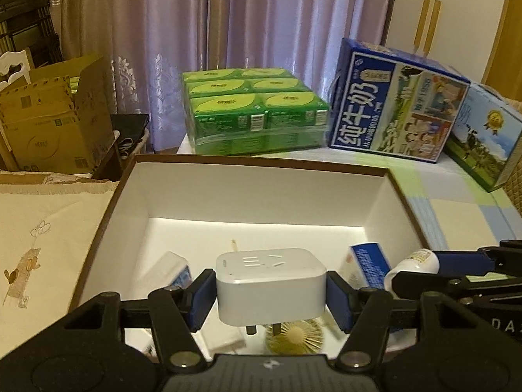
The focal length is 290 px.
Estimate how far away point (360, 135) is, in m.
0.580
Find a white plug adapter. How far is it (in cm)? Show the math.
Position in the image: (263, 287)
Endpoints: (217, 290), (325, 283)
Apparent size = √((325 - 217)² + (290 - 283)²) = 108 px
Physical size ≈ 5.1 cm
Depth = focal length × physical size / apparent size = 290 × 5.1 / 108 = 13.7 cm
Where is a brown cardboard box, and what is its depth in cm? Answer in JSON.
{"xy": [56, 130], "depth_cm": 80.0}
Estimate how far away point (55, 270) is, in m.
0.599
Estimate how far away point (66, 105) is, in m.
0.754
